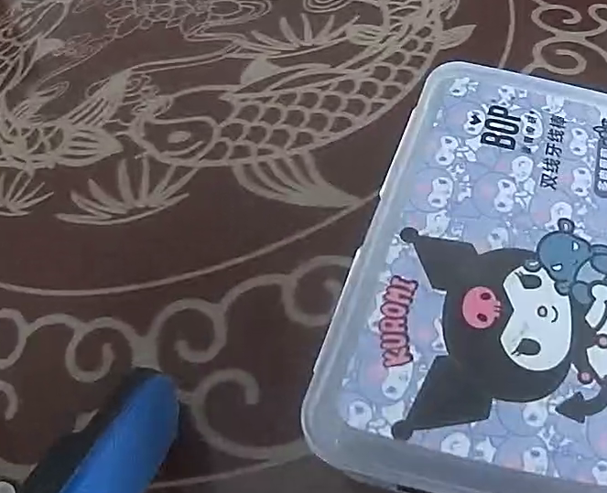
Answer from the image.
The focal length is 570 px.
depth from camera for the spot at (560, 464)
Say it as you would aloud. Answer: Eight centimetres.
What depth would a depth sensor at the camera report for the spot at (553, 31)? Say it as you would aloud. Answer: Seventeen centimetres.
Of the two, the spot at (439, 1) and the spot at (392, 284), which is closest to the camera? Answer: The spot at (392, 284).
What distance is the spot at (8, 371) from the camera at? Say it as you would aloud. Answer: Fourteen centimetres.
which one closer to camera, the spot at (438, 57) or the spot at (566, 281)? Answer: The spot at (566, 281).
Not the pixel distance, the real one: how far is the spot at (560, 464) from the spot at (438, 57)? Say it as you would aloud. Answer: Thirteen centimetres.
